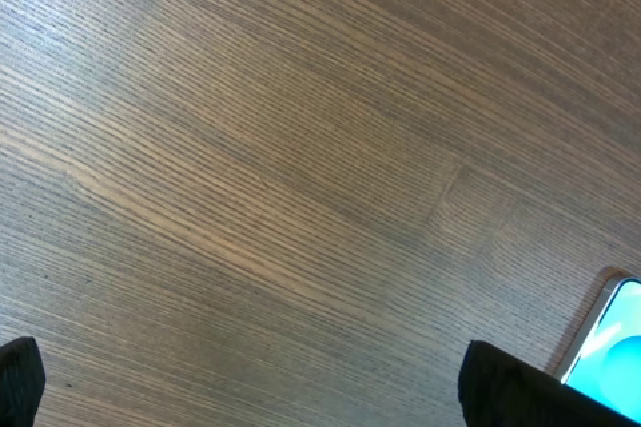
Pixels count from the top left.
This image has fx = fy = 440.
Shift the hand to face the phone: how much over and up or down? 20.3 centimeters to the right; 11.2 centimeters down.
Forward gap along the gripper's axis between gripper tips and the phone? 10.6 centimeters.
